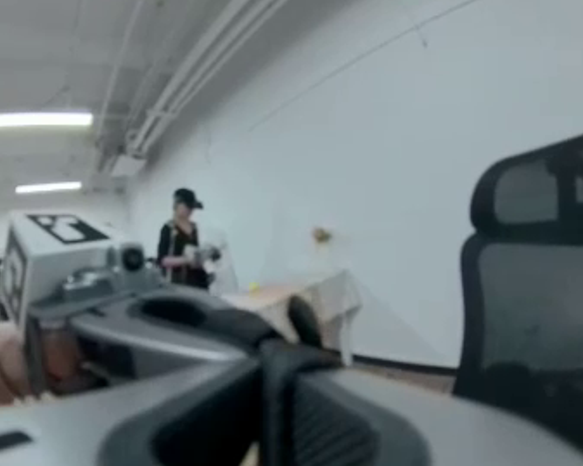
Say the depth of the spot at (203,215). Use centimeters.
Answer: I'd estimate 311.9 cm.
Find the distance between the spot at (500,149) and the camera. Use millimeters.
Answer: Roughly 1118 mm.
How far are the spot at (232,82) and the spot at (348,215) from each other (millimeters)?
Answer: 1899 mm
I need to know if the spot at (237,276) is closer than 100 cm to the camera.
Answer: no
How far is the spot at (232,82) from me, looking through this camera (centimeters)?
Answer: Depth: 247.5 cm.
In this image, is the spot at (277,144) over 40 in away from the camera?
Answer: yes
